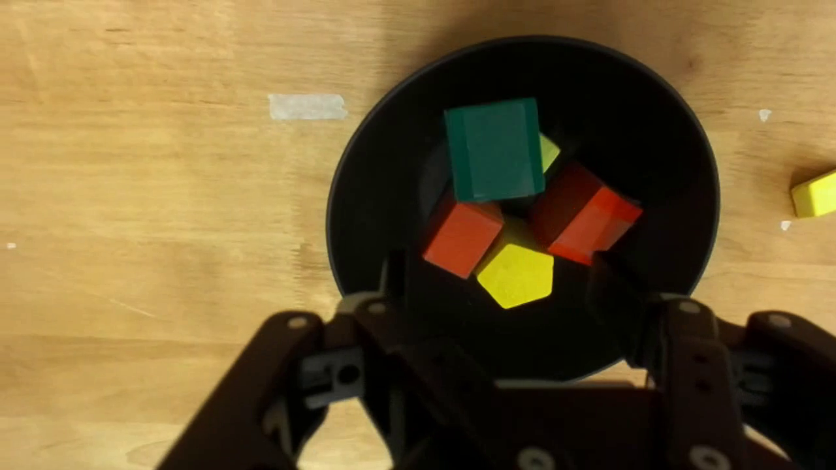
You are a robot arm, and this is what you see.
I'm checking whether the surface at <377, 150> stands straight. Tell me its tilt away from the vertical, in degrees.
Around 23°
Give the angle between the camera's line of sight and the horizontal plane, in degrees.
Around 65°
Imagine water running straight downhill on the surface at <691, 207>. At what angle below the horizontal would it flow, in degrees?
Around 69°
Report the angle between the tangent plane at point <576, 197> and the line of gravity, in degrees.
Around 6°
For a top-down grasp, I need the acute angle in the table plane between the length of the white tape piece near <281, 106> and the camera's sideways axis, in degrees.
Around 0°
